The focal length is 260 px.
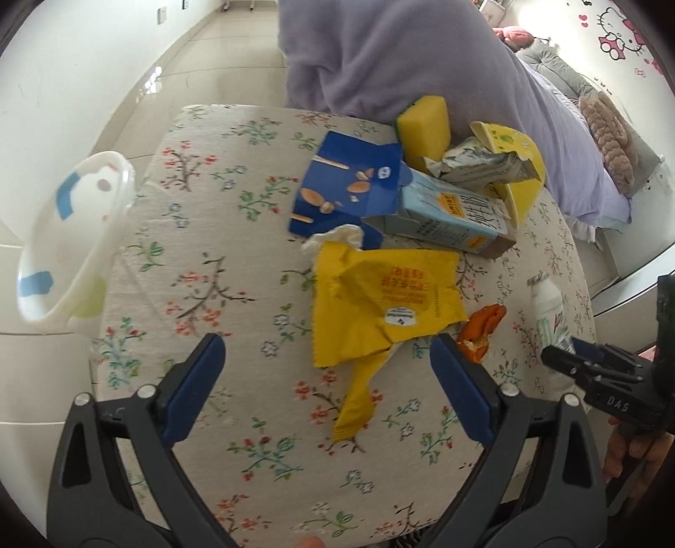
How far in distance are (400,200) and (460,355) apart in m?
0.114

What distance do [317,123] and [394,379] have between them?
23.8 cm

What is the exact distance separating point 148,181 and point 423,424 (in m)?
0.271

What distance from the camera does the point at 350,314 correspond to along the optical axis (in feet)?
0.458

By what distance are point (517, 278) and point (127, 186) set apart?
367 millimetres

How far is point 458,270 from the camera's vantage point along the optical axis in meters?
0.198

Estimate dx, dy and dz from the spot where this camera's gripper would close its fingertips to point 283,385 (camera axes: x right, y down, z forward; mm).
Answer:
(-24, 33, 5)

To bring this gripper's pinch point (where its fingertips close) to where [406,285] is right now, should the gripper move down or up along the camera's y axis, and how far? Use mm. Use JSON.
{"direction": "up", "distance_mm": 23}

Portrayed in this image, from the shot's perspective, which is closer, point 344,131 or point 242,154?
point 242,154

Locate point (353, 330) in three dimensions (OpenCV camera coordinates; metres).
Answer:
(0.015, 0.035, 0.139)

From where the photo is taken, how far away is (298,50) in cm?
22.8

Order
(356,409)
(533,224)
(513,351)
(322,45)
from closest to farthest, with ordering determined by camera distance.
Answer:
(356,409)
(513,351)
(322,45)
(533,224)

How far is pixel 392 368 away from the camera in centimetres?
15.3

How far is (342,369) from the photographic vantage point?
147 millimetres

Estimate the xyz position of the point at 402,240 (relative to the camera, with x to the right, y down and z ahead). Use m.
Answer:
(0.059, -0.020, 0.196)

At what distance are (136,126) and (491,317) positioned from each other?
3.267ft

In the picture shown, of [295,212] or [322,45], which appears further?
[322,45]

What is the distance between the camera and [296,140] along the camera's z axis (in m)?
0.216

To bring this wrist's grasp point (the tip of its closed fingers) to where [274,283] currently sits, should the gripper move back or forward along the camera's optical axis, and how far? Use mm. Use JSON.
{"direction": "forward", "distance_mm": 29}

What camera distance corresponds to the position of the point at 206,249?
0.157 metres

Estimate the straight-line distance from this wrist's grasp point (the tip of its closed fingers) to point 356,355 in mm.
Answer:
21

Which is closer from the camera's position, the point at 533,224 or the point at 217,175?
the point at 217,175

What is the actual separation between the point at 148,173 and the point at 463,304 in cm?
27.2

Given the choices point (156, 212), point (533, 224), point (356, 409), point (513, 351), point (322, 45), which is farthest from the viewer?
point (533, 224)

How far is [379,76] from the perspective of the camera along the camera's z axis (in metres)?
0.224

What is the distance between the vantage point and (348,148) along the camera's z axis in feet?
0.647

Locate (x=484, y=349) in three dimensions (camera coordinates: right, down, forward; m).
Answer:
(0.109, 0.058, 0.149)
